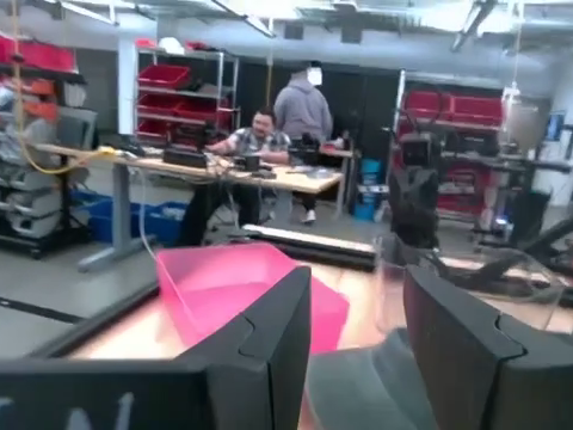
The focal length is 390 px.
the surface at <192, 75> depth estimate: 4.88 meters.
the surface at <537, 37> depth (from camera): 3.60 meters.
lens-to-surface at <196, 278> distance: 0.63 meters.
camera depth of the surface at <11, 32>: 2.62 meters.
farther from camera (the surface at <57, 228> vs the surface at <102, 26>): The surface at <102, 26>.
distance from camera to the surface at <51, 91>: 2.72 meters.
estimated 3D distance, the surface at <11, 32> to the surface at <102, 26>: 2.48 meters.
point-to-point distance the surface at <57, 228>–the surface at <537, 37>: 4.59 meters.
